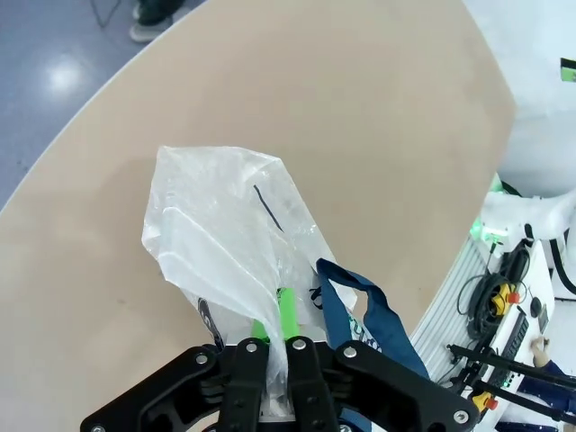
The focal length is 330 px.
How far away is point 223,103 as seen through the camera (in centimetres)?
36.1

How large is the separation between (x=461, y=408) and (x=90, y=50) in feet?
4.59

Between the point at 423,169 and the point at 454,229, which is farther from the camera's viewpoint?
the point at 454,229

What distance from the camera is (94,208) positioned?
30.7 centimetres

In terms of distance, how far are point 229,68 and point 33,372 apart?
1.456 ft

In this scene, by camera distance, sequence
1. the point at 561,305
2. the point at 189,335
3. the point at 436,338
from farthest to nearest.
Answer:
1. the point at 561,305
2. the point at 436,338
3. the point at 189,335

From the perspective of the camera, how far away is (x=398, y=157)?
490mm

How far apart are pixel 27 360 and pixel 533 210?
103.9cm

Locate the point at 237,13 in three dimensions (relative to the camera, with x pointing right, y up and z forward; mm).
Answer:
(-64, 263, 352)

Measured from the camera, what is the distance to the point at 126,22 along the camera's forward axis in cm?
101.5

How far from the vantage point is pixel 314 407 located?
2.99 inches

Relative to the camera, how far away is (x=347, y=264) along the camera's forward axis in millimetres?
460

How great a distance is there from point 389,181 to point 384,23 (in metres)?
0.27

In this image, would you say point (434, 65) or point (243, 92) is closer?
point (243, 92)

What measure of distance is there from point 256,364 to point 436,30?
0.67 m

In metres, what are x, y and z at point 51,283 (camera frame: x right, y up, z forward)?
(-0.260, -0.070, 0.288)

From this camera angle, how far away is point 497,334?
809mm

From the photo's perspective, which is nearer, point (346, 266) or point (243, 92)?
point (243, 92)

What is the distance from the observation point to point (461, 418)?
0.07 metres

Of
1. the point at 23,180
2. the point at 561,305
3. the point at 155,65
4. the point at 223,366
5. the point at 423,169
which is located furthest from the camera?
the point at 561,305

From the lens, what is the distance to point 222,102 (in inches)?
14.17

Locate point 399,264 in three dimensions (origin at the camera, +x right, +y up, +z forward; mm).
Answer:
(182, -71, 510)

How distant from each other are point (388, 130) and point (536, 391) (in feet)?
4.88
